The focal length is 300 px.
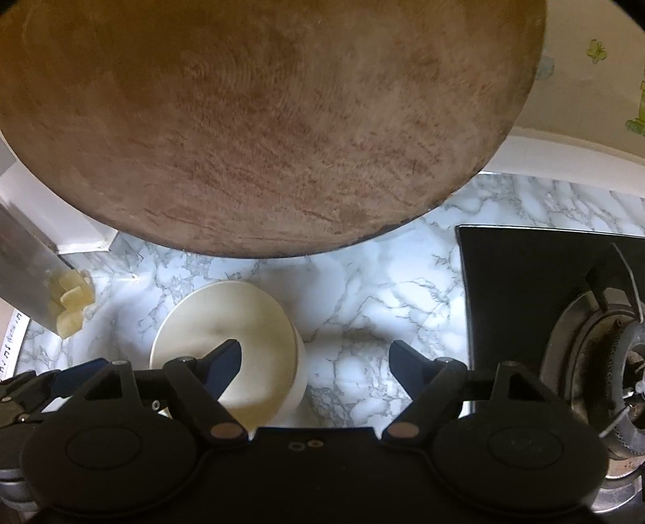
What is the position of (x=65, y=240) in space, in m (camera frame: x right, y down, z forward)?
(-0.324, -0.044, 0.283)

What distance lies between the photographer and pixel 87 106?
0.126 meters

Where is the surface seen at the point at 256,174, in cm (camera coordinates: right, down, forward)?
(-4.0, -6.7, 19.0)

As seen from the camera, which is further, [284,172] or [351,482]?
[284,172]

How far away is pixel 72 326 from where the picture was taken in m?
0.288

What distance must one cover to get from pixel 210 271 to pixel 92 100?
20.3 centimetres

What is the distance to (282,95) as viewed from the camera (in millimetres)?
138

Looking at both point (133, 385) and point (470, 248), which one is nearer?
point (133, 385)

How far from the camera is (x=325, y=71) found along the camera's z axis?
0.408 feet

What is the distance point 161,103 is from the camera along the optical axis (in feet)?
0.447

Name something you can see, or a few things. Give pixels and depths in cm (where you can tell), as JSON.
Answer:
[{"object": "black gas stove", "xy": [564, 306], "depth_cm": 19.5}, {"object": "bowl", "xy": [226, 335]}]

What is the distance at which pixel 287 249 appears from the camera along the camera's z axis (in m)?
0.270

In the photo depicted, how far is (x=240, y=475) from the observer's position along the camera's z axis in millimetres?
44

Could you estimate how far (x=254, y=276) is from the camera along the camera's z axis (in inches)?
10.99

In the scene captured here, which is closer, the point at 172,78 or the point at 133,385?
the point at 133,385

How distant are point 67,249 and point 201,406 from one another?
1.256 ft

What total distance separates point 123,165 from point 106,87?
2.67 inches

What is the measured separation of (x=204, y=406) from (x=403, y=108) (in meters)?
0.161
